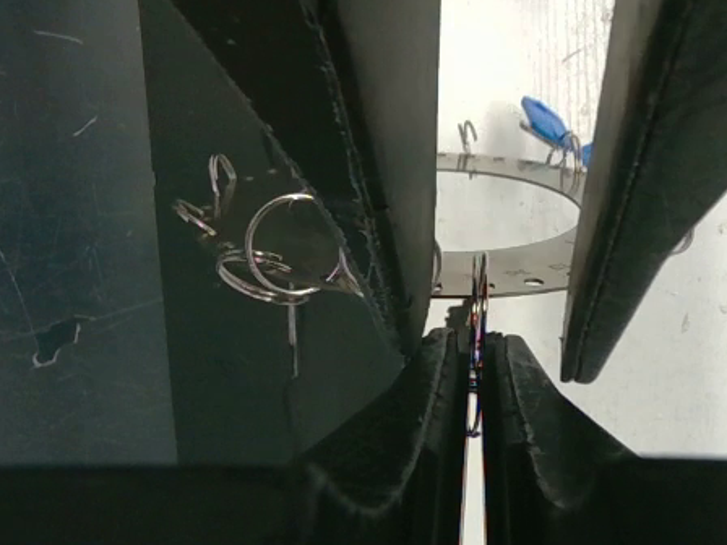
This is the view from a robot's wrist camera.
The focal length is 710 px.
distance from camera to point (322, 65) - 0.070 metres
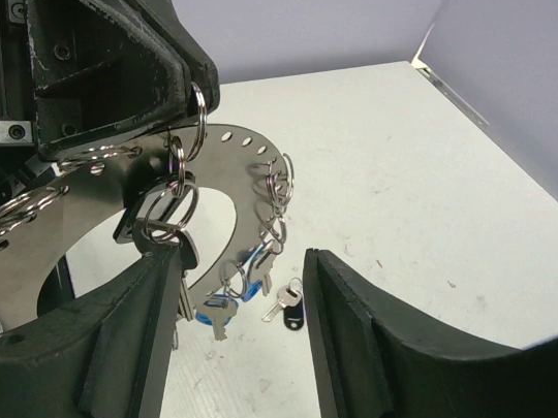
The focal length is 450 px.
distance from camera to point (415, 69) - 0.920 metres
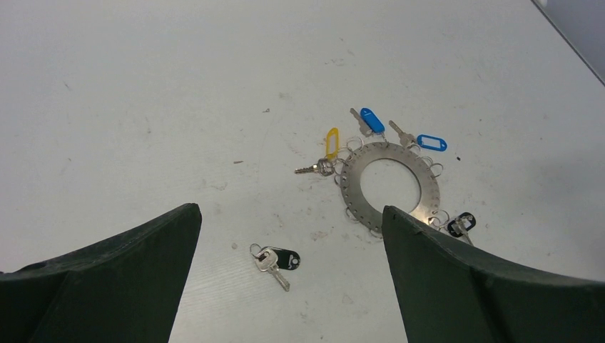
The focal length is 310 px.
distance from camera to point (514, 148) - 0.489 metres
